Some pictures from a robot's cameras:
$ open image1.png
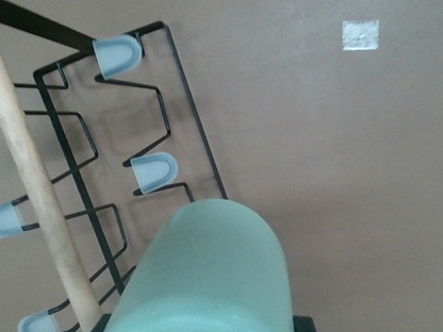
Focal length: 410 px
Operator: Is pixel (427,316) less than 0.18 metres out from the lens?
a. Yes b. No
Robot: b
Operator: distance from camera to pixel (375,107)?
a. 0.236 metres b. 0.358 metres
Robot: b
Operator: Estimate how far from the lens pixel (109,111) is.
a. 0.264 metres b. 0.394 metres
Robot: b
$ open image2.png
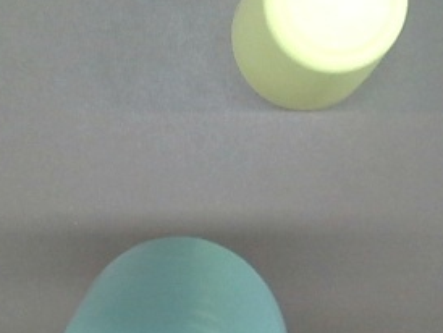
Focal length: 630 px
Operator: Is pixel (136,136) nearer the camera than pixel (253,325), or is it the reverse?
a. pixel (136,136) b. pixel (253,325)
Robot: b
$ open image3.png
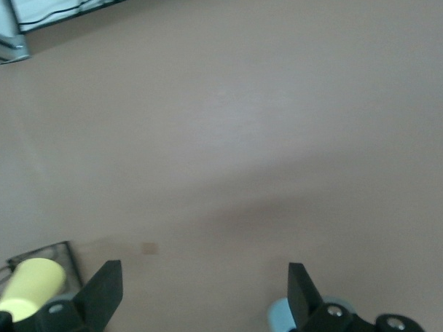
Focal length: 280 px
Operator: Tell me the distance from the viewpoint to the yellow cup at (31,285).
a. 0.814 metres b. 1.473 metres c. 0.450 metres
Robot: c
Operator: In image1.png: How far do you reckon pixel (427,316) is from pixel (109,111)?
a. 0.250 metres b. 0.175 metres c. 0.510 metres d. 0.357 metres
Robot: d
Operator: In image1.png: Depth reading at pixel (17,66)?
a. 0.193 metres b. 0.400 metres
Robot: b
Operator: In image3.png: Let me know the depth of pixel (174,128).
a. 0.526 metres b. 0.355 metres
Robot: a
